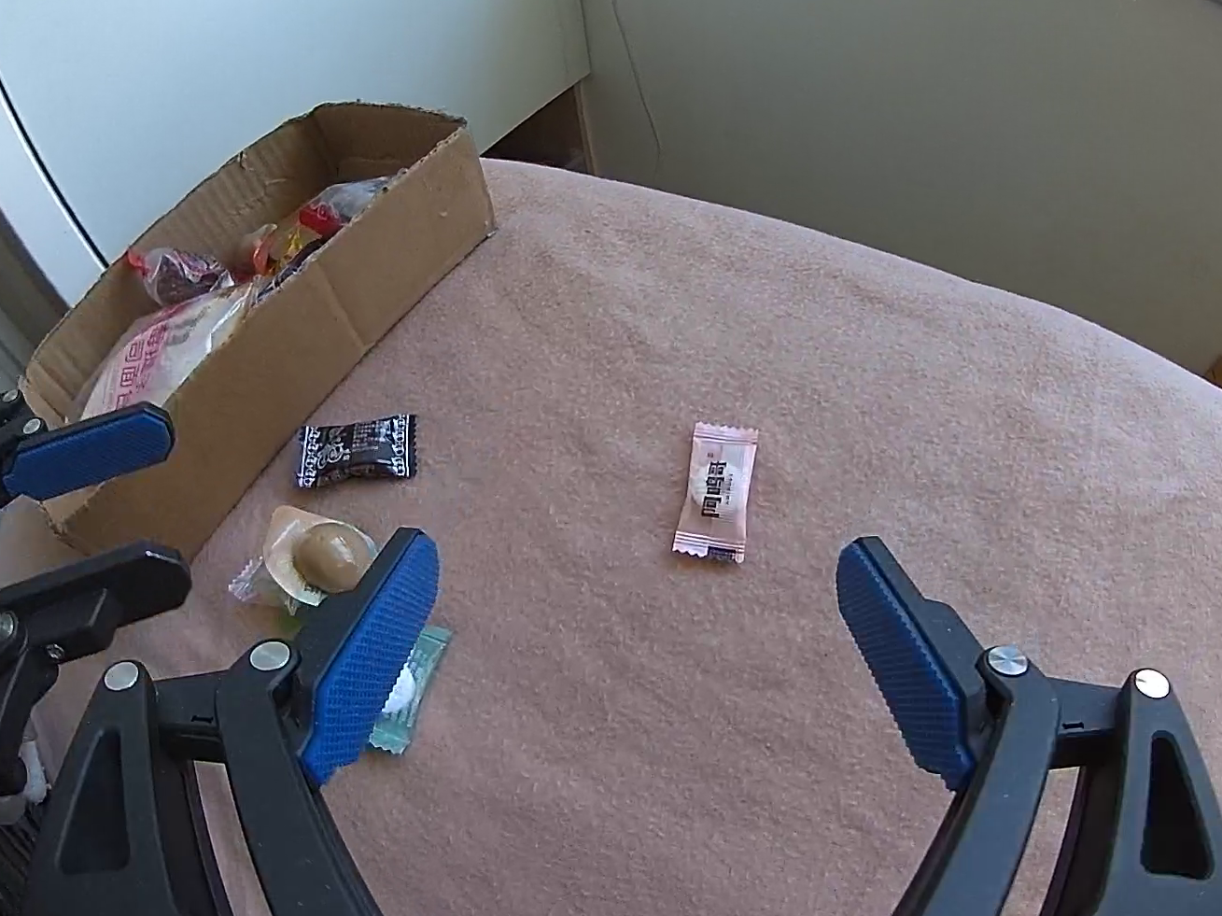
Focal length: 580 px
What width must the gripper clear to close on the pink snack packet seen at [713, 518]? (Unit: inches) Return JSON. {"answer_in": 0.8}
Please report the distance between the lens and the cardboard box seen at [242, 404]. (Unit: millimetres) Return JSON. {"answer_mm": 184}
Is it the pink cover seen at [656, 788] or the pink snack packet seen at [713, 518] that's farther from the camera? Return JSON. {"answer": "pink snack packet"}
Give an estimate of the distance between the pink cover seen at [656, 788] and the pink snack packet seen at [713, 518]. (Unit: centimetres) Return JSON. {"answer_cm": 8.6}
